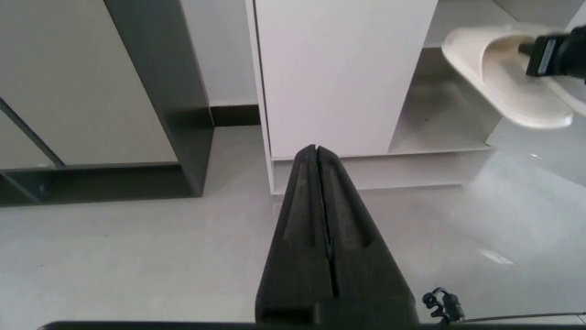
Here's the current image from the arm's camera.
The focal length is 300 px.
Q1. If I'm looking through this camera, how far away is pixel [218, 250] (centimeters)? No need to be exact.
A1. 74

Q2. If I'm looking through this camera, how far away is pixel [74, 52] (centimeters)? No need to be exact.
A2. 50

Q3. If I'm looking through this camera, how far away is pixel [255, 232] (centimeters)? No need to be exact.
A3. 77

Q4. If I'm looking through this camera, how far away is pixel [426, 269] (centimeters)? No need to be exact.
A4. 71

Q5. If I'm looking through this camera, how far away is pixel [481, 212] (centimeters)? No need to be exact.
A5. 80

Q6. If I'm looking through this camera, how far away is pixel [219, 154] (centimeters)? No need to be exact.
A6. 94

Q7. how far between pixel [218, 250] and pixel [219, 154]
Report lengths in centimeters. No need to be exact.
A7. 32

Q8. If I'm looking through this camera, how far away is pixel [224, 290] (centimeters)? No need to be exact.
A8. 68

